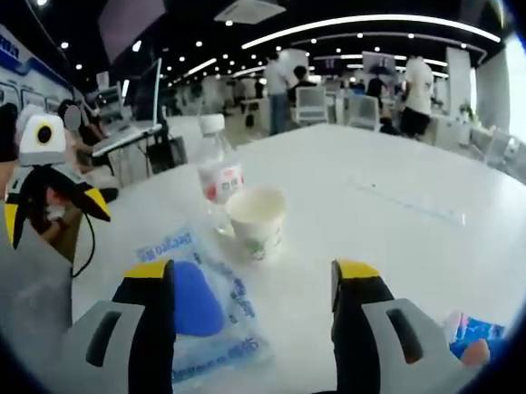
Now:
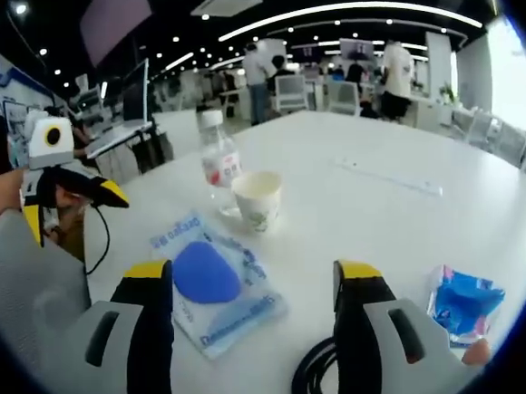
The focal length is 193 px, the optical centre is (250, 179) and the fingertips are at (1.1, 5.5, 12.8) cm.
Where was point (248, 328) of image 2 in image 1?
[222, 372]
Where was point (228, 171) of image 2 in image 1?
[227, 186]
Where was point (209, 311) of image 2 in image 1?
[181, 344]
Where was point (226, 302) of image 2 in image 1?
[202, 337]
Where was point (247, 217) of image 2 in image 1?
[241, 243]
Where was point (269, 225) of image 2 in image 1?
[267, 253]
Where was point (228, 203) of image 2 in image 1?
[225, 221]
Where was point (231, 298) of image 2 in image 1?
[210, 333]
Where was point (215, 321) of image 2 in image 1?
[185, 357]
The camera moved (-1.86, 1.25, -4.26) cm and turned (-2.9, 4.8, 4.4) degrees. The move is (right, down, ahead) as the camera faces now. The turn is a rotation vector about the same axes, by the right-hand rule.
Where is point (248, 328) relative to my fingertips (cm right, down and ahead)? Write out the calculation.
In image 1: (222, 372)
Lens distortion: too large to triangulate
Estimated depth ~ 14.5 cm
Right of the camera ~ -0.2 cm
Down from the camera ~ 14.5 cm
Offset = (right, down, depth) - fingertips = (-0.2, 14.5, 14.5) - (1.1, 5.5, 12.8) = (-1.3, 9.0, 1.7) cm
Is that point where the fingertips would close? no
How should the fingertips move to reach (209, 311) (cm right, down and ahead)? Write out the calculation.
In image 1: (181, 344)
Lens distortion: too large to triangulate
Estimated depth ~ 17.3 cm
Right of the camera ~ -4.5 cm
Down from the camera ~ 14.6 cm
Offset = (right, down, depth) - fingertips = (-4.5, 14.6, 17.3) - (1.1, 5.5, 12.8) = (-5.6, 9.1, 4.5) cm
Is that point where the fingertips would close? no
